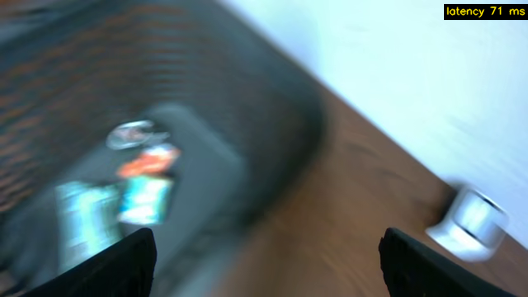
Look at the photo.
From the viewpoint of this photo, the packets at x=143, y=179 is 17.3 in away.
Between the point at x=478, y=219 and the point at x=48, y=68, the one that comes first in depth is the point at x=48, y=68.
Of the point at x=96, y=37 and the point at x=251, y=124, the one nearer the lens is the point at x=96, y=37.
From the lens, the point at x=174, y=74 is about 17.2 in away.
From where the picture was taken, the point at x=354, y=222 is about 21.9 in away.
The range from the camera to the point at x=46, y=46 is 10.5 in.
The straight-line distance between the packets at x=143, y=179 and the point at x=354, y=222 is 16.4 in.
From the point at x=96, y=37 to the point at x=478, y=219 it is 28.5 in.
